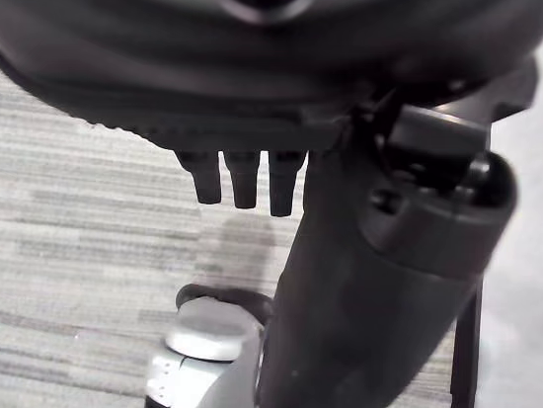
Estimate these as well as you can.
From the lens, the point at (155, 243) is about 58 centimeters away.
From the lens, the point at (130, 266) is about 57 centimeters away.
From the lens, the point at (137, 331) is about 56 centimeters away.
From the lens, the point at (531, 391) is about 45 centimeters away.
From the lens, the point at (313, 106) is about 6 centimeters away.
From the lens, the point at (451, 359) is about 61 centimeters away.
